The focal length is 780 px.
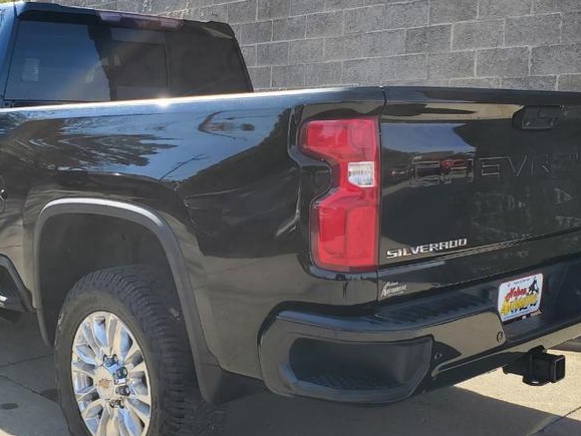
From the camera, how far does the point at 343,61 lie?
255 inches

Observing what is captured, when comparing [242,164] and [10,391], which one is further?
[10,391]

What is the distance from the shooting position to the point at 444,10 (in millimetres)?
5845

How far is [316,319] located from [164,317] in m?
0.70

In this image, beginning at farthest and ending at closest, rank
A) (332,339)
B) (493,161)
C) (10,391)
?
(10,391) > (493,161) > (332,339)

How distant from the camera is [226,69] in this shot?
15.5 ft

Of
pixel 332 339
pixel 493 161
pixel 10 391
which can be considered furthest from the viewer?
pixel 10 391

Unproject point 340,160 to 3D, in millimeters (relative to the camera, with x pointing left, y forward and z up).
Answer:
(-146, 2313, 168)

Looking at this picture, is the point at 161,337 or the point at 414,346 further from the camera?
the point at 161,337

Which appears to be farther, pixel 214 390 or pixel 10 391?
pixel 10 391

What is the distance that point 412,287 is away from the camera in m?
2.46

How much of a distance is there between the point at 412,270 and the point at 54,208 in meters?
1.48

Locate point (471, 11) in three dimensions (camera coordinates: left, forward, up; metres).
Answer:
(-1.29, 5.70, 1.48)

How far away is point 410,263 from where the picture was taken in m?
2.46

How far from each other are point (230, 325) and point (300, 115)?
28.5 inches

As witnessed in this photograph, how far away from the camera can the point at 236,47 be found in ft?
16.0

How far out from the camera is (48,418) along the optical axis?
3667mm

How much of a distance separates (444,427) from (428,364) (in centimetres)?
153

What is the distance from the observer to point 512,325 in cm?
279

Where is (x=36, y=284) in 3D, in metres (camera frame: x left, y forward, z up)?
(1.09, 3.29, -0.28)

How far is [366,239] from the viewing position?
7.60 ft

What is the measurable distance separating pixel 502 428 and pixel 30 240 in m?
2.34

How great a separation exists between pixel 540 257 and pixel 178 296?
4.44ft
